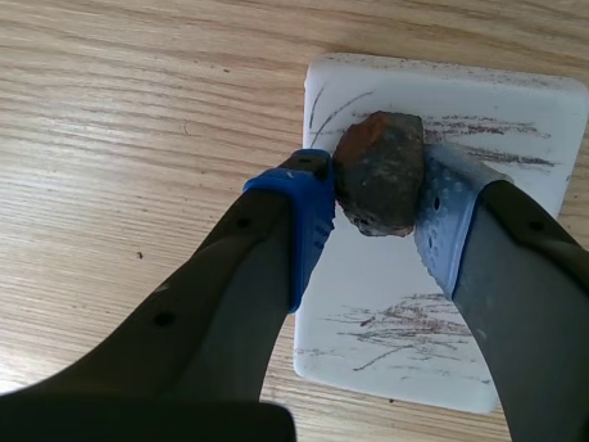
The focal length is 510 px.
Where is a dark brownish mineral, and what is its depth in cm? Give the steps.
Pixel: (380, 172)
Endpoints: (334, 174), (424, 174)
Size in the image = 424 - 334 = 90 px
Physical size ~ 2.3 cm
Depth = focal length * physical size / size in the image = 510 * 2.3 / 90 = 13.0 cm
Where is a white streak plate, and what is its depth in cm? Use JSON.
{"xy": [438, 353], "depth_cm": 14.3}
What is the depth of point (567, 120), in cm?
10.7
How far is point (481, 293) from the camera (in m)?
0.111
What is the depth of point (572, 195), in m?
0.127
